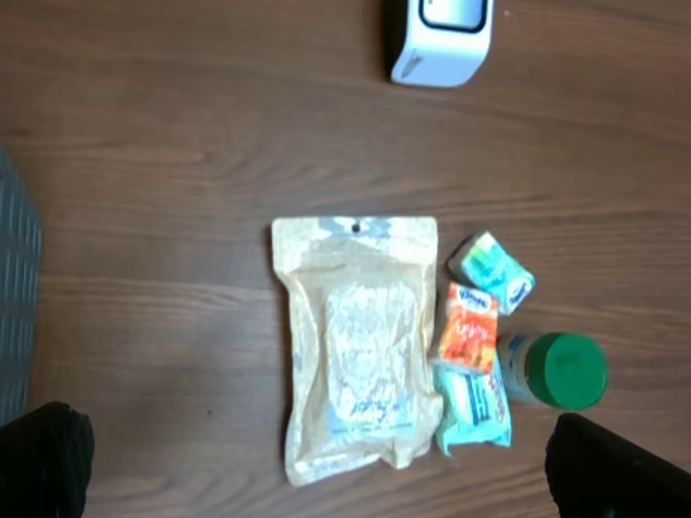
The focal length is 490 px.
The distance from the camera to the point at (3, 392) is 0.268 m.
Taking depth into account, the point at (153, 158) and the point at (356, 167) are 0.193 m apart.
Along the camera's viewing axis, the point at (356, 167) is 0.490 m out.
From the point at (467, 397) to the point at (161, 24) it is 0.453 m.
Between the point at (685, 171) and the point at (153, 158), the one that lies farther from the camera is the point at (685, 171).
